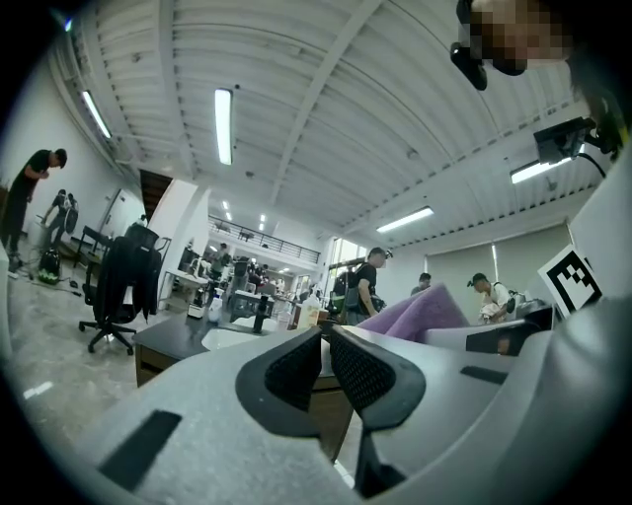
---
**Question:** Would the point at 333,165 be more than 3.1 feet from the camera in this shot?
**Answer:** yes

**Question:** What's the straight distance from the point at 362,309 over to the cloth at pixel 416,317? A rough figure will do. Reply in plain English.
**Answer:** The distance is about 5 feet.

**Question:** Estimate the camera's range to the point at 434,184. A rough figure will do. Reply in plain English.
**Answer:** The depth is 6 feet.

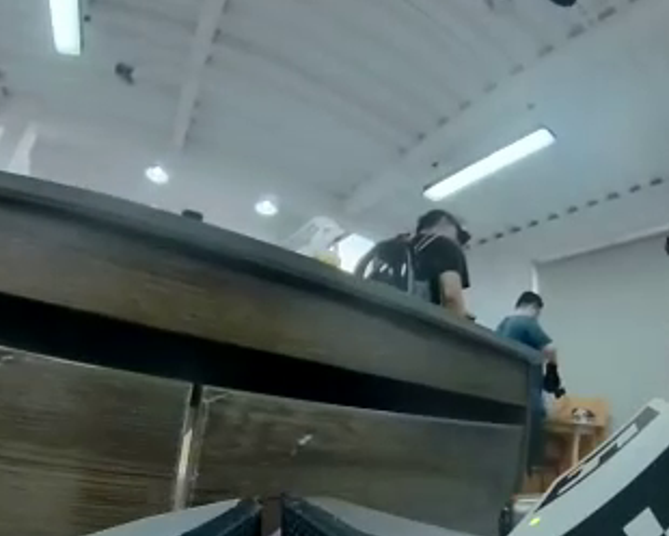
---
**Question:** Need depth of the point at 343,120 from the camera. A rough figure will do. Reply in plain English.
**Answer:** About 9 feet from the camera.

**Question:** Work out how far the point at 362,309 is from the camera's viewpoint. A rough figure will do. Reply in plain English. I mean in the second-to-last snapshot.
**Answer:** The point at 362,309 sits about 5 feet away.

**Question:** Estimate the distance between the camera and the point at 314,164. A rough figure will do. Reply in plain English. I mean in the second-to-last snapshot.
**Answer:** Roughly 7 feet from the viewpoint.

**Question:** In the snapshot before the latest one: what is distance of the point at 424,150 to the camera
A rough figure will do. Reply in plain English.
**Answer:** 5 feet.

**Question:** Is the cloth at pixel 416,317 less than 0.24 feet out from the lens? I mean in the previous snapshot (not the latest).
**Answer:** no

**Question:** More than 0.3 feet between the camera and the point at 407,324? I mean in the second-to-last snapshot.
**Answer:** yes

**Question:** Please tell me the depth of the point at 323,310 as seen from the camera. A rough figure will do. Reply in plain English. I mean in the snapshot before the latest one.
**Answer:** Approximately 10 feet.

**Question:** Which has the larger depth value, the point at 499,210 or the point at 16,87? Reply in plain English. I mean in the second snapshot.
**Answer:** That would be the point at 499,210.

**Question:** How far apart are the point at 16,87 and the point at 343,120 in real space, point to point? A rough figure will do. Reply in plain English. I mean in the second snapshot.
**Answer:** About 10 feet, straight-line.

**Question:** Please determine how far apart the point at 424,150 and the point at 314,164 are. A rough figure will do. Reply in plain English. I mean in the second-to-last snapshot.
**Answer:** I'd say 5 feet.

